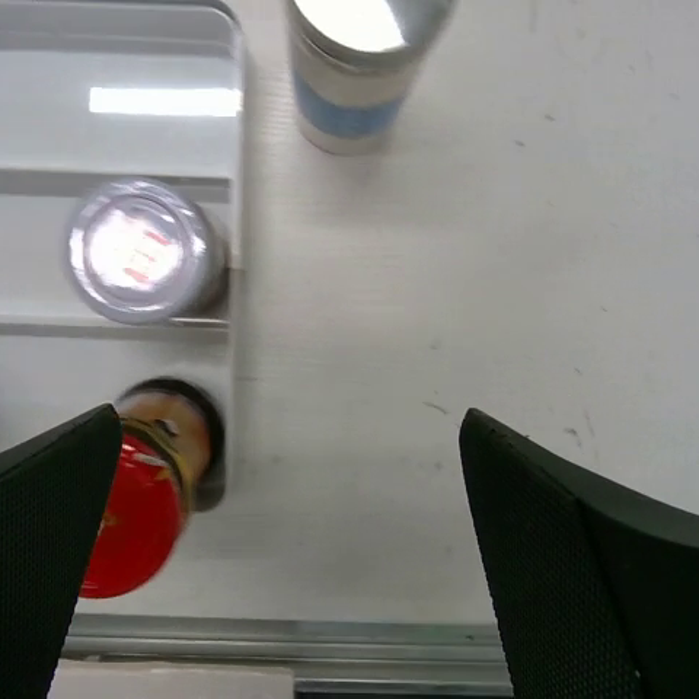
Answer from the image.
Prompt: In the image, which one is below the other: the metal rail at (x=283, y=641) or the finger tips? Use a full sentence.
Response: The metal rail at (x=283, y=641) appears below the finger tips in the image.

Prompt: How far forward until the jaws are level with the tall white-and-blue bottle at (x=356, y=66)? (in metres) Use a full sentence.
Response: Looking down the gripper's axis, the fingertips are behind the tall white-and-blue bottle at (x=356, y=66) by 0.117m.

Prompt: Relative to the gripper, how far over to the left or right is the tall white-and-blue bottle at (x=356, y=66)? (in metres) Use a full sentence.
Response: With respect to the gripper tips, the lateral displacement of the tall white-and-blue bottle at (x=356, y=66) is 0.020m right.

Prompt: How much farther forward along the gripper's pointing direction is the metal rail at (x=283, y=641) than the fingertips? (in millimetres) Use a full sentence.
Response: Looking down the gripper's axis, the fingertips are behind the metal rail at (x=283, y=641) by 8mm.

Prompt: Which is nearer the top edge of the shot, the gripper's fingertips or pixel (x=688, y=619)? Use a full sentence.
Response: The gripper's fingertips are closer to the top edge than pixel (x=688, y=619).

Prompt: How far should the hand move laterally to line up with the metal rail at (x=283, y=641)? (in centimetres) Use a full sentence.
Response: I need to move sideways to line up with the metal rail at (x=283, y=641), and the move is 1.2cm left.

